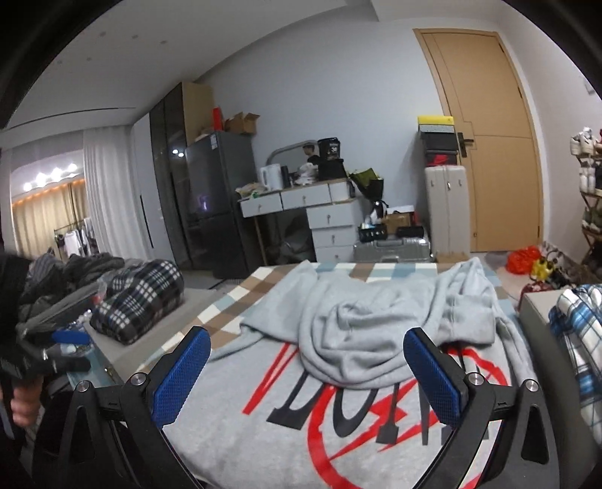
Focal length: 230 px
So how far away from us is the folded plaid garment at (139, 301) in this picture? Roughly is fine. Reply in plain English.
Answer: Looking through the camera, the folded plaid garment at (139, 301) is about 0.38 metres away.
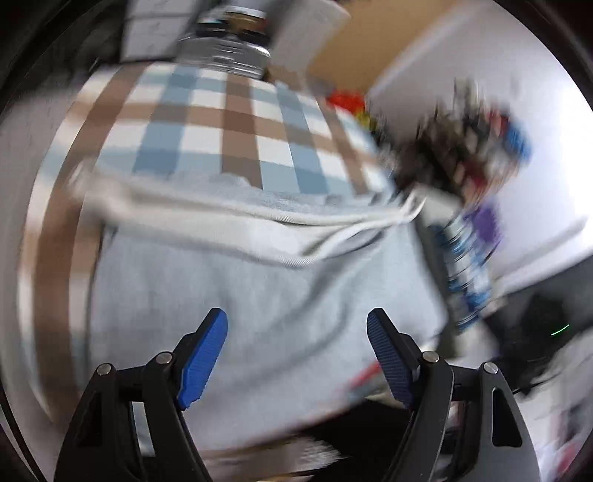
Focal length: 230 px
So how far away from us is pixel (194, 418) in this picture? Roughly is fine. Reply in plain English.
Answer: Looking through the camera, pixel (194, 418) is about 0.15 metres away.
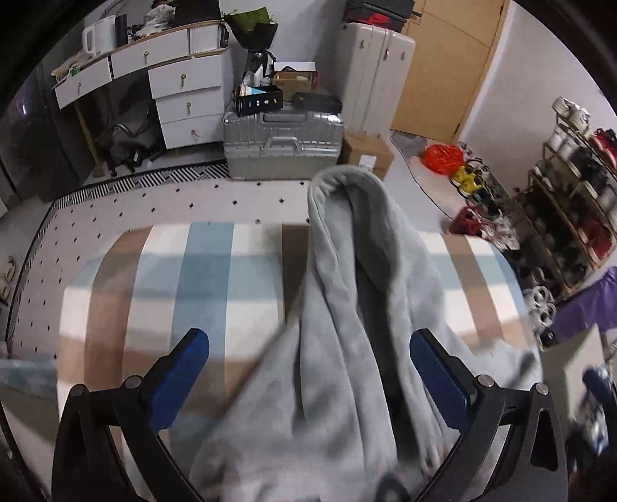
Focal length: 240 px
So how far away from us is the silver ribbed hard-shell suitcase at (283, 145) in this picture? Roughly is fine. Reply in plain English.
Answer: Looking through the camera, the silver ribbed hard-shell suitcase at (283, 145) is about 0.83 metres away.
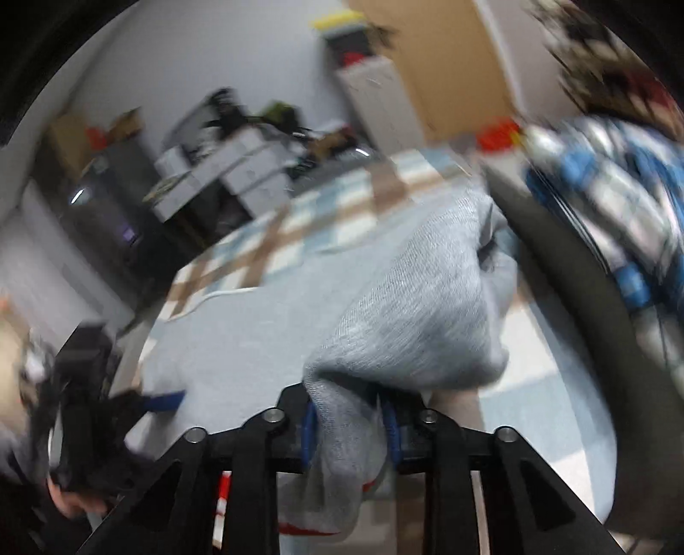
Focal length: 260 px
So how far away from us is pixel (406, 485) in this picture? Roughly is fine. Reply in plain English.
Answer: Looking through the camera, pixel (406, 485) is about 0.14 metres away.
